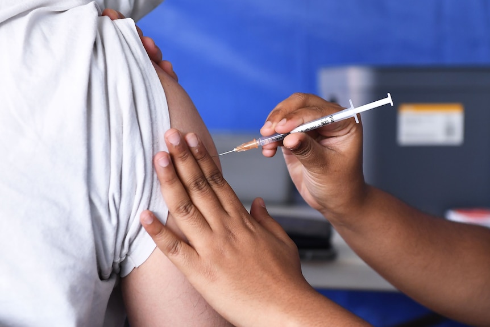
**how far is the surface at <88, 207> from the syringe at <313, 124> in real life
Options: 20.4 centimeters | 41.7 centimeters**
20.4 centimeters

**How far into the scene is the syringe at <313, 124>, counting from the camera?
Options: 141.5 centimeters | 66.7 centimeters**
66.7 centimeters

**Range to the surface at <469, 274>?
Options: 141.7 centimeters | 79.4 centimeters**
79.4 centimeters

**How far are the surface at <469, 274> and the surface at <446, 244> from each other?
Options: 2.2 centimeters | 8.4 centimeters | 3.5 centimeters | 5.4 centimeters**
3.5 centimeters

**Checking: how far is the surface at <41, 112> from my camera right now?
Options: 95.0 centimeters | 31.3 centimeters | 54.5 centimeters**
54.5 centimeters

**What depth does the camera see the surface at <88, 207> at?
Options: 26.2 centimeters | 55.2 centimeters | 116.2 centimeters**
55.2 centimeters

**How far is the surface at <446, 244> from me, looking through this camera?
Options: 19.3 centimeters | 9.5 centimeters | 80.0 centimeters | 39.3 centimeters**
80.0 centimeters

